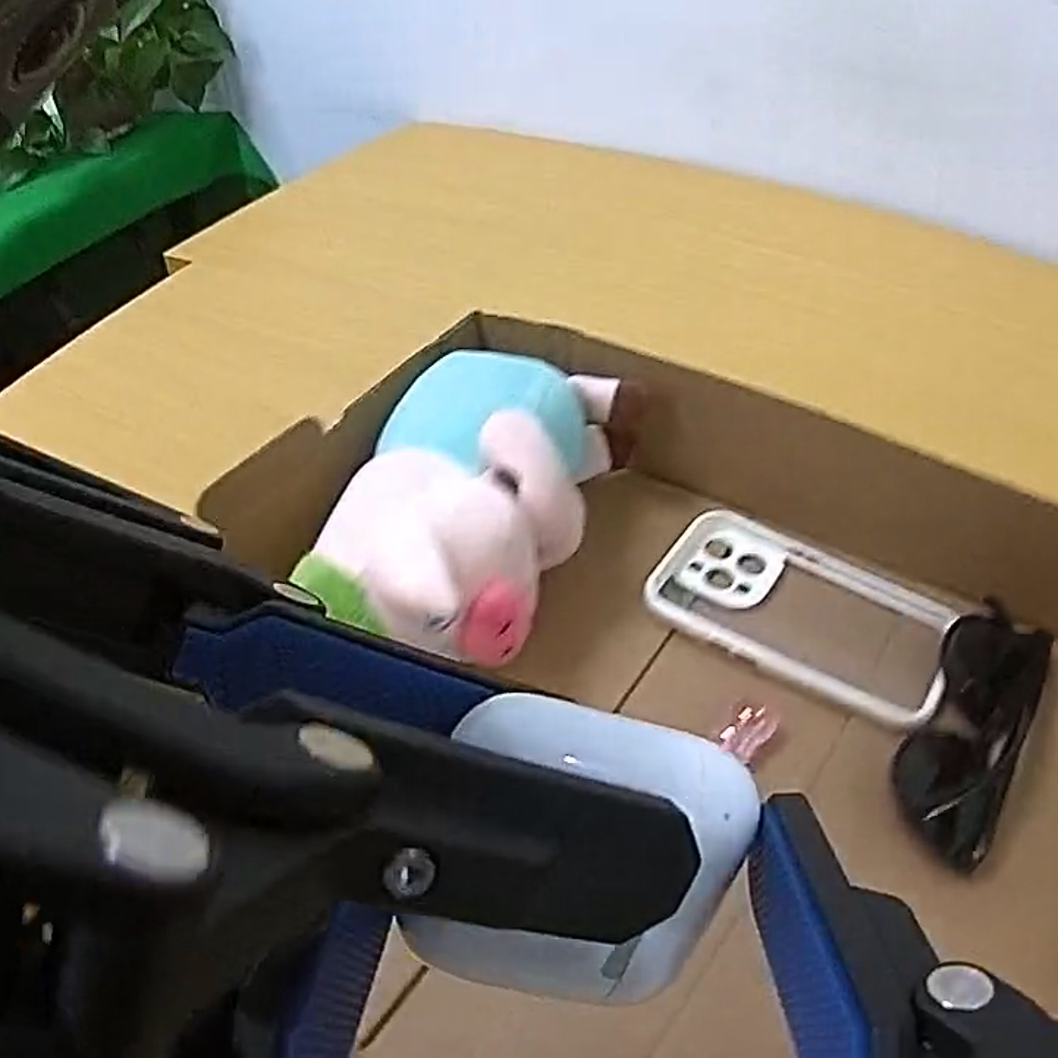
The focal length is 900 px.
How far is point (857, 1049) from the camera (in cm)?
7.0
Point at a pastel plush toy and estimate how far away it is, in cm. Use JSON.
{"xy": [433, 551], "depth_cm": 35.1}
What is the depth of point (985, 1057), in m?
0.064
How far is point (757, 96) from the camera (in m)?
0.788
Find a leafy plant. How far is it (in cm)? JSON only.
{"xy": [156, 60], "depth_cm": 96.4}
